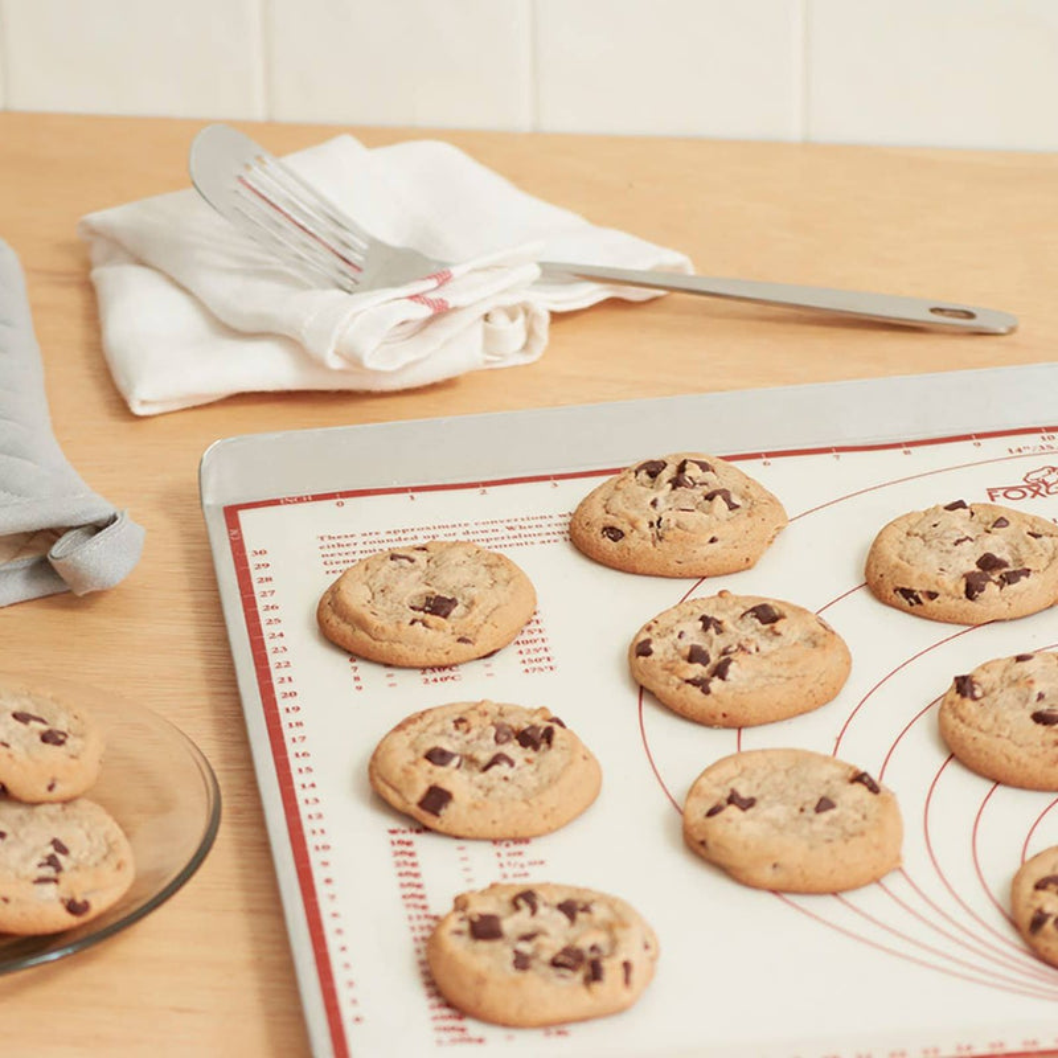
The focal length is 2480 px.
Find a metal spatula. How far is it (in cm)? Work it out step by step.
Location: (382, 263)
Opposite edges: (204, 197), (1011, 329)
Apparent size = √((1011 - 204)² + (329 - 197)²) = 818 px
Actual size ≈ 33.8 cm
Depth = focal length · actual size / apparent size = 2480 · 33.8 / 818 = 102.5 cm
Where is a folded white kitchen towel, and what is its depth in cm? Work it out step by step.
Location: (337, 336)
Opposite edges: (99, 315), (676, 251)
Apparent size = √((676 - 99)² + (315 - 251)²) = 581 px
Actual size ≈ 23.9 cm
Depth = focal length · actual size / apparent size = 2480 · 23.9 / 581 = 102.0 cm
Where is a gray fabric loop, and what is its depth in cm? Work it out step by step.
Location: (98, 554)
Opposite edges: (57, 573), (143, 532)
Apparent size = √((143 - 57)² + (573 - 532)²) = 95 px
Actual size ≈ 3.3 cm
Depth = focal length · actual size / apparent size = 2480 · 3.3 / 95 = 86.1 cm
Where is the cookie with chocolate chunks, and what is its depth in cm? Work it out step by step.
Location: (484, 771)
Opposite edges: (370, 763), (601, 779)
Apparent size = √((601 - 370)² + (779 - 763)²) = 232 px
Actual size ≈ 7.1 cm
Depth = focal length · actual size / apparent size = 2480 · 7.1 / 232 = 75.9 cm
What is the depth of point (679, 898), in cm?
73.1
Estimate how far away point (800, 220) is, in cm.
116.2
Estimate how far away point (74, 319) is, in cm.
106.3
